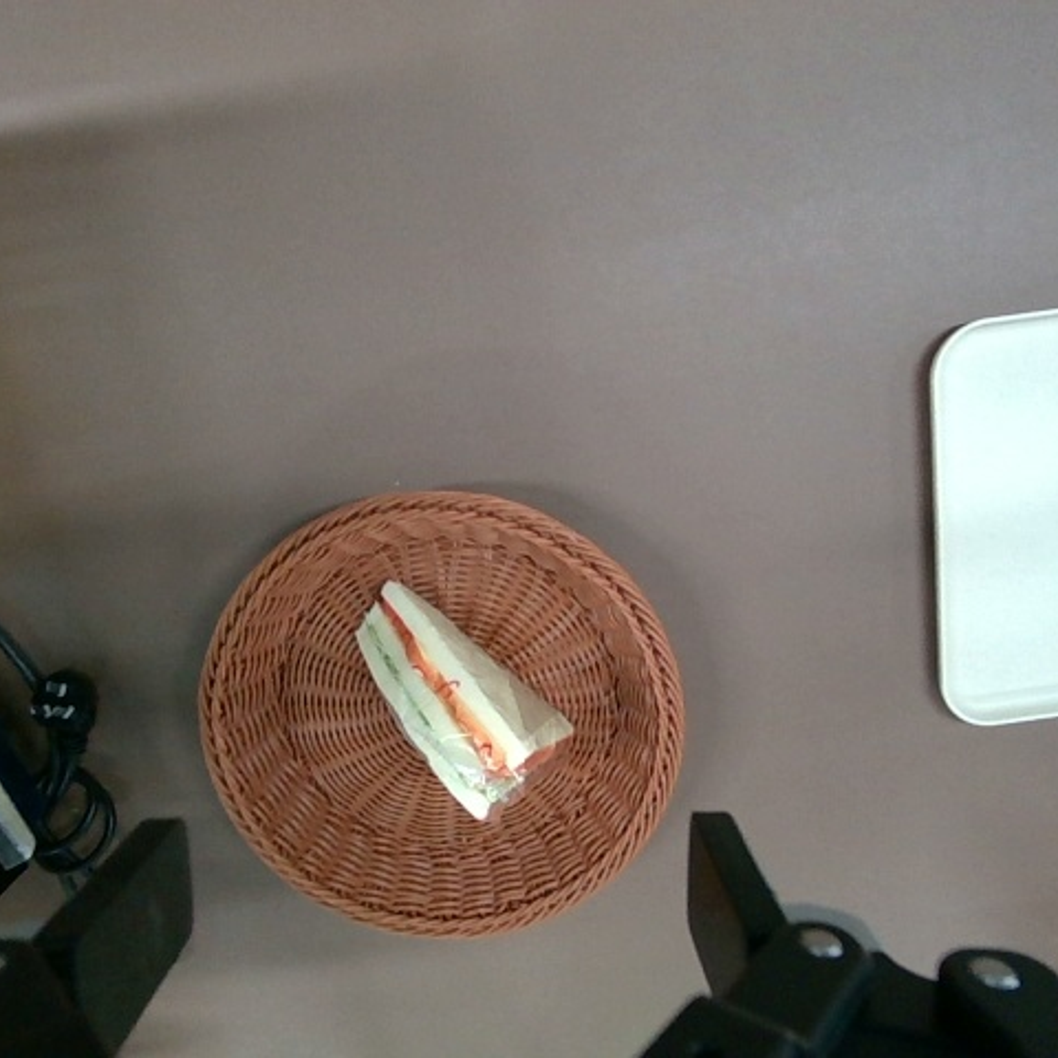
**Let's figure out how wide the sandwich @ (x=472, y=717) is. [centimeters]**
6.4

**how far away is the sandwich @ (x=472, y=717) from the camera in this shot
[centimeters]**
46.3

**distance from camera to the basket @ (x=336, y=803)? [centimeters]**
57.6

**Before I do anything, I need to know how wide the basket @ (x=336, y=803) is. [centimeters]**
29.1

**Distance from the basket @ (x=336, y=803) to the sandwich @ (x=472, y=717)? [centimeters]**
17.3

